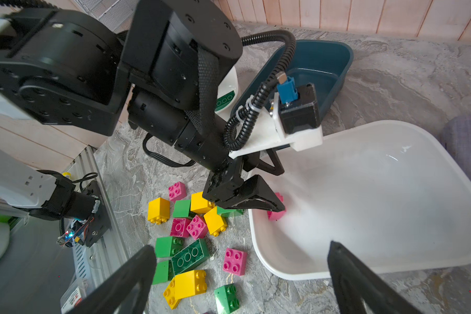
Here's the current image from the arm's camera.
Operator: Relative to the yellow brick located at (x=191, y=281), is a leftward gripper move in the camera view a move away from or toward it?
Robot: toward
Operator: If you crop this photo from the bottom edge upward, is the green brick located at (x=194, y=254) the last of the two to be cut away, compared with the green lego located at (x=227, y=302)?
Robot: yes
